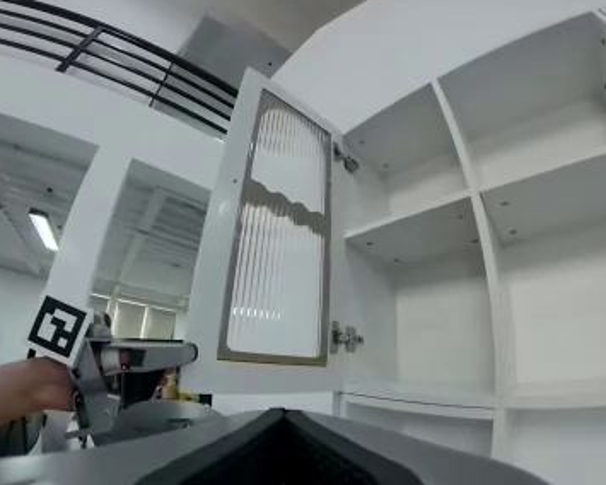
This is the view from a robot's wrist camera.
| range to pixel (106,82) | 157.5 centimeters |
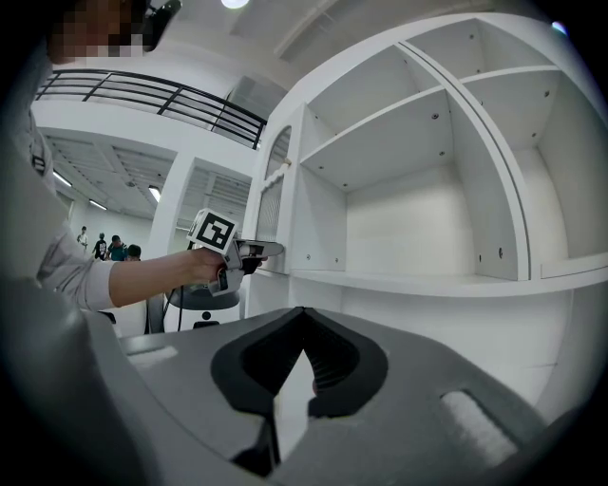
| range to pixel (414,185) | 34.1 centimeters |
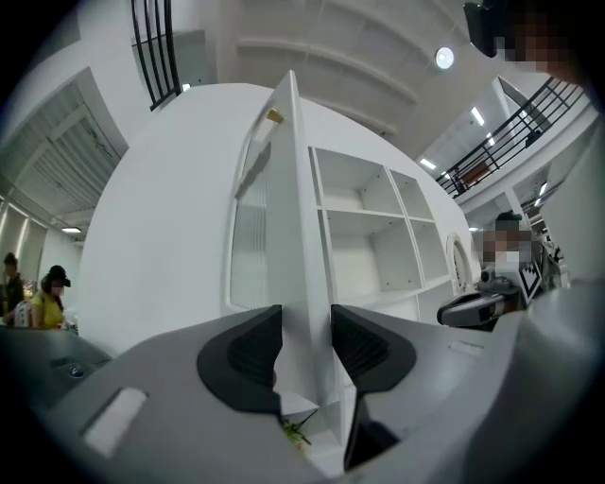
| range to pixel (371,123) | 346.3 centimeters |
